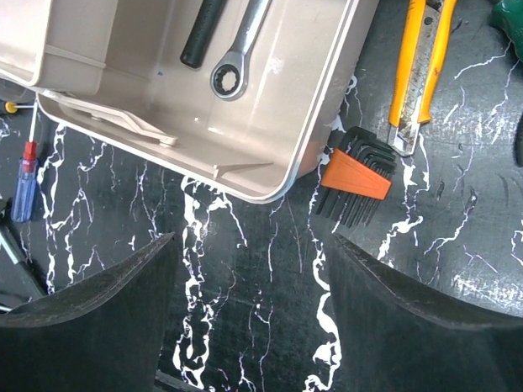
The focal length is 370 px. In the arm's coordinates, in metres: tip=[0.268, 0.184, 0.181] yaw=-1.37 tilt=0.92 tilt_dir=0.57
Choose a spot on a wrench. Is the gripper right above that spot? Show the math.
Wrench: at (243, 48)
Spot straight below the gripper: (330, 208)
Gap right in the picture ≈ -0.071 m
Gap up in the picture ≈ 0.136 m
Picture right, in the arm's axes = (cos(yaw), sin(yaw)) = (cos(-1.37), sin(-1.37)) = (0.199, -0.980)
Picture up, in the arm's axes = (-sin(yaw), cos(yaw)) = (0.980, 0.199)
Move = gap right · picture right + gap up · picture up = -0.071 · (0.199, -0.980) + 0.136 · (0.980, 0.199) = (0.119, 0.097) m
Target = tip + move = (0.268, 0.184) + (0.119, 0.097) = (0.387, 0.281) m
Length of the move = √(0.119² + 0.097²) = 0.154 m
Lined up (within 0.02 m)? 0.154 ≥ 0.02, so no
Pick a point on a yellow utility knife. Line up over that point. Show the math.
Yellow utility knife: at (420, 63)
Spot straight below the gripper: (330, 208)
Gap right in the picture ≈ 0.067 m
Gap up in the picture ≈ 0.104 m
Picture right, in the arm's axes = (cos(yaw), sin(yaw)) = (cos(-1.37), sin(-1.37)) = (0.199, -0.980)
Picture up, in the arm's axes = (-sin(yaw), cos(yaw)) = (0.980, 0.199)
Move = gap right · picture right + gap up · picture up = 0.067 · (0.199, -0.980) + 0.104 · (0.980, 0.199) = (0.115, -0.045) m
Target = tip + move = (0.268, 0.184) + (0.115, -0.045) = (0.383, 0.139) m
Length of the move = √(0.115² + (-0.045)²) = 0.123 m
Lined up before moving (within 0.02 m)? 0.123 ≥ 0.02, so no
